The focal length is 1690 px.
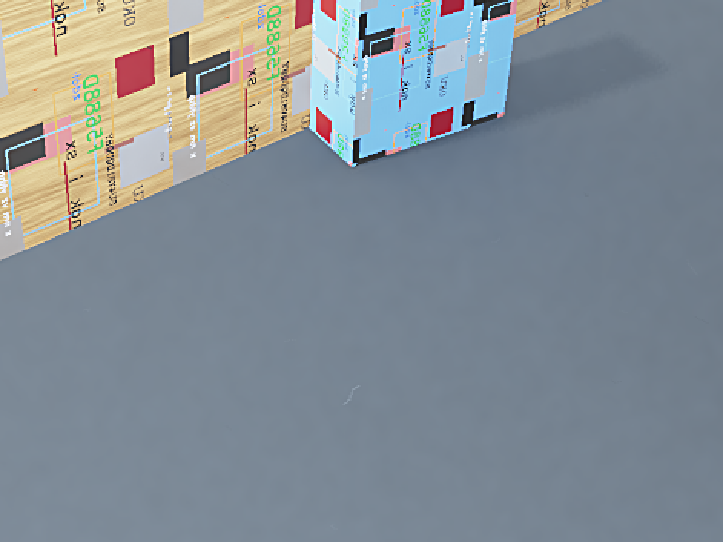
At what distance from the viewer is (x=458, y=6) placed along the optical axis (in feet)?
2.554

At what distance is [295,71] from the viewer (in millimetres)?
1261

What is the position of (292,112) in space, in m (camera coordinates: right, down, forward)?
(-0.052, -0.120, 1.282)

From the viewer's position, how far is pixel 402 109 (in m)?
0.796

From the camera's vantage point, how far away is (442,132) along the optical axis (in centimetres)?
82.0

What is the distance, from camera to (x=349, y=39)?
761 millimetres

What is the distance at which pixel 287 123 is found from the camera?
128.5 centimetres

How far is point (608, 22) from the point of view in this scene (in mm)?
916

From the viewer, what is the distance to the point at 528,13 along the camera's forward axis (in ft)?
4.649

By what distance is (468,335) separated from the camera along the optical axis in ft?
2.321

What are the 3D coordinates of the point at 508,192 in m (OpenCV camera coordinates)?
(0.069, -0.037, 0.789)

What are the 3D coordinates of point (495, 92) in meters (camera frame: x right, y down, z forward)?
(0.065, -0.087, 0.825)
